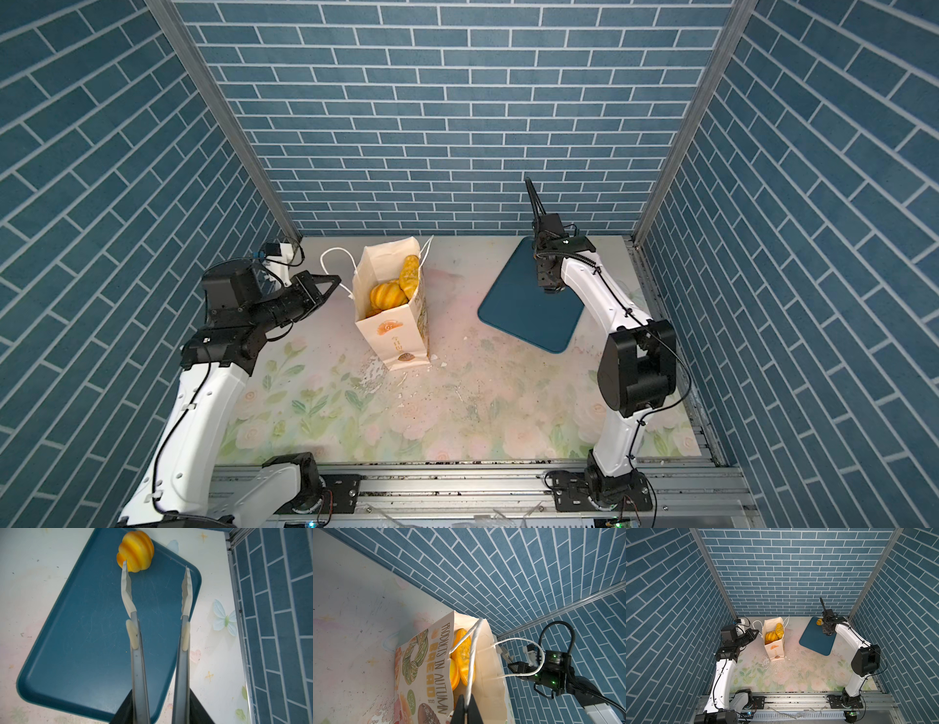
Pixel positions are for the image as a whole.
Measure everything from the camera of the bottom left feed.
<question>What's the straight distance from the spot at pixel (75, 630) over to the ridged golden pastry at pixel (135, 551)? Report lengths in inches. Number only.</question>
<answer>7.5</answer>
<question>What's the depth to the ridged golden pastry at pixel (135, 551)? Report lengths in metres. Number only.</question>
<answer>0.220</answer>
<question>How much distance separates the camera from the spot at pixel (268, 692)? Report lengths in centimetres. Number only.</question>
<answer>33.3</answer>
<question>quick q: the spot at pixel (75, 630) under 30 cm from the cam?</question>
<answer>Yes</answer>
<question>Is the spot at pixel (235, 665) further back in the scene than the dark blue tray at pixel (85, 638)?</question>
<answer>Yes</answer>
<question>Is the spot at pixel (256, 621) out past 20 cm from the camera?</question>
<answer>Yes</answer>
